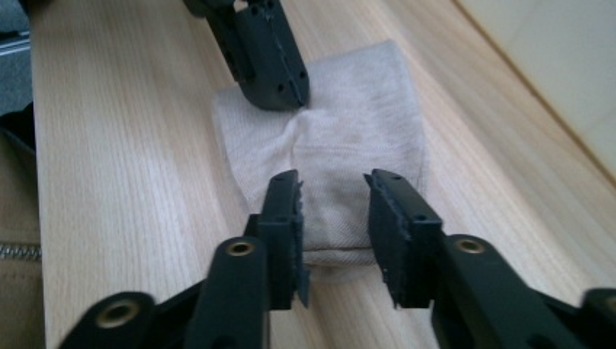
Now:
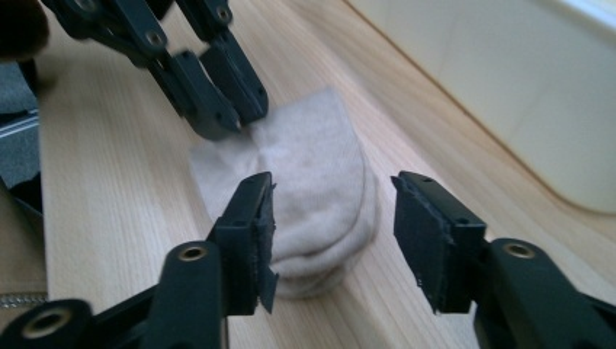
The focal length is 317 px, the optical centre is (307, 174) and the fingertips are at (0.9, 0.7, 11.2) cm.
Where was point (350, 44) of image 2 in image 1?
out of view
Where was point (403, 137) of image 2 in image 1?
[459, 114]
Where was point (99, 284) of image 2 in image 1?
[101, 245]
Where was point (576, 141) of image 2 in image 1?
out of view
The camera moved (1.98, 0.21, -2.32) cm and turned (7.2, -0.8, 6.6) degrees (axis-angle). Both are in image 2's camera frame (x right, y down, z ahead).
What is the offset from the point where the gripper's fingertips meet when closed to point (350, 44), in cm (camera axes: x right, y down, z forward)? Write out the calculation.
Match in image 1: out of view, so can't triangulate
Estimated depth ≈ 23.2 cm
Right of the camera = (x − centre x) × depth / focal length = (350 − 307) × 23.2 / 317 = 3.1 cm
Down from the camera = (y − centre y) × depth / focal length = (44 − 174) × 23.2 / 317 = -9.5 cm
From the fingertips = (right, down, depth) − fingertips = (3.1, -9.5, 23.2) − (0.9, 0.7, 11.2) = (2.2, -10.2, 12.0) cm
Is that point where the fingertips would close? no
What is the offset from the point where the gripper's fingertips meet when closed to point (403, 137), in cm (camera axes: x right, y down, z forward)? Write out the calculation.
Match in image 1: (459, 114)
Lens distortion: small
With the camera's turn undone = (459, 114) rotated by (-7.2, 0.8, -6.6) degrees = (456, 137)
Parallax in x = 456 − 403 = 53 px
Pixels from centre = 456 − 307 = 149 px
Depth = (focal length × move right − pixels from centre × move ahead) / parallax = (317 × 1.98 − 149 × (-2.32)) / 53 = (627.66 − (-345.68)) / 53 = 973.34 / 53 = 18.4 cm
Right of the camera = (x − centre x) × depth / focal length = (403 − 307) × 18.4 / 317 = 5.6 cm
Down from the camera = (y − centre y) × depth / focal length = (137 − 174) × 18.4 / 317 = -2.1 cm
From the fingertips = (right, down, depth) − fingertips = (5.6, -2.1, 18.4) − (0.9, 0.7, 11.2) = (4.7, -2.8, 7.2) cm
Is that point where the fingertips would close? no
